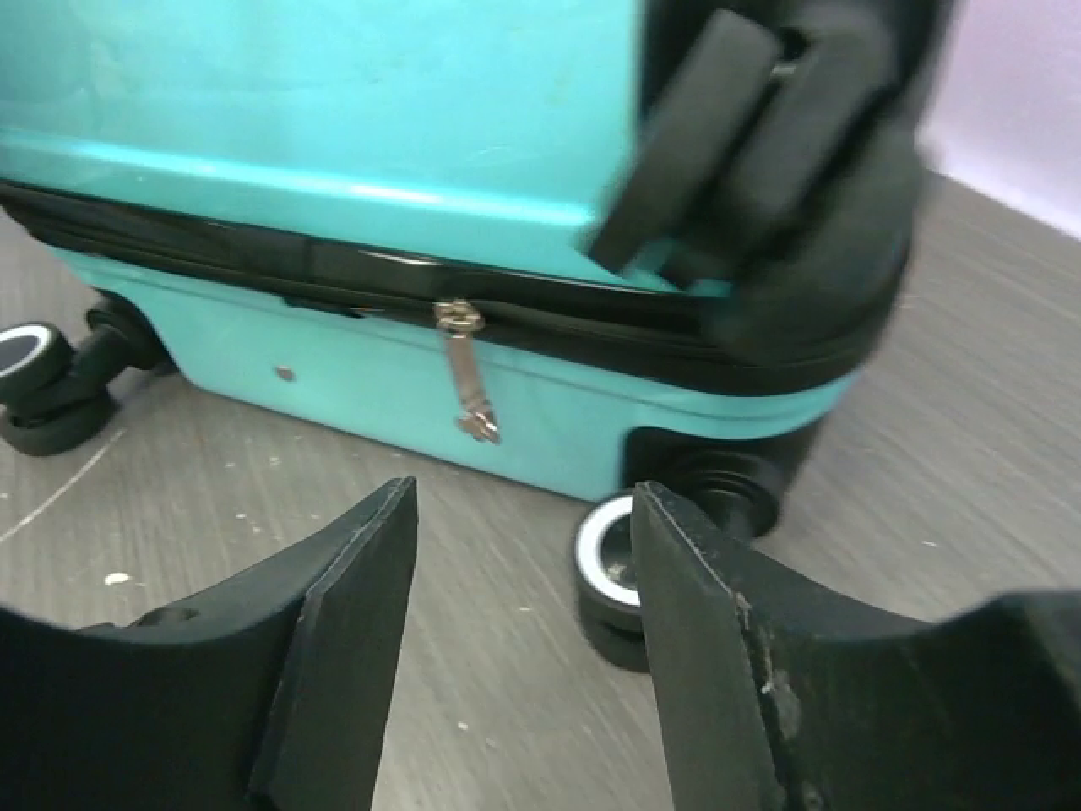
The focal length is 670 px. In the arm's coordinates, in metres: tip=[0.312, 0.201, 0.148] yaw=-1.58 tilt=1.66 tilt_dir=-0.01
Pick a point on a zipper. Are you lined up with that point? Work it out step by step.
Zipper: pixel (460, 320)
Going straight down, the gripper lands at: (529, 719)
Gap right in the picture ≈ -0.022 m
Gap up in the picture ≈ 0.086 m
Picture right, in the arm's axes = (cos(yaw), sin(yaw)) = (cos(-1.58), sin(-1.58)) = (-0.009, -1.000)
Picture up, in the arm's axes = (-sin(yaw), cos(yaw)) = (1.000, -0.009)
Move = gap right × picture right + gap up × picture up = -0.022 × (-0.009, -1.000) + 0.086 × (1.000, -0.009) = (0.086, 0.021) m
New position = tip + move = (0.312, 0.201) + (0.086, 0.021) = (0.398, 0.222) m
Length of the move = √(0.086² + 0.021²) = 0.089 m
Lined up (within 0.02 m)? 0.089 ≥ 0.02, so no
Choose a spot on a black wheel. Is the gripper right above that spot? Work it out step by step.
Black wheel: pixel (36, 353)
Going straight down, the gripper lands at: (529, 719)
Gap right in the picture ≈ -0.241 m
Gap up in the picture ≈ 0.154 m
Picture right, in the arm's axes = (cos(yaw), sin(yaw)) = (cos(-1.58), sin(-1.58)) = (-0.009, -1.000)
Picture up, in the arm's axes = (-sin(yaw), cos(yaw)) = (1.000, -0.009)
Move = gap right × picture right + gap up × picture up = -0.241 × (-0.009, -1.000) + 0.154 × (1.000, -0.009) = (0.156, 0.240) m
New position = tip + move = (0.312, 0.201) + (0.156, 0.240) = (0.468, 0.441) m
Length of the move = √(0.156² + 0.240²) = 0.286 m
Lined up (within 0.02 m)? 0.286 ≥ 0.02, so no
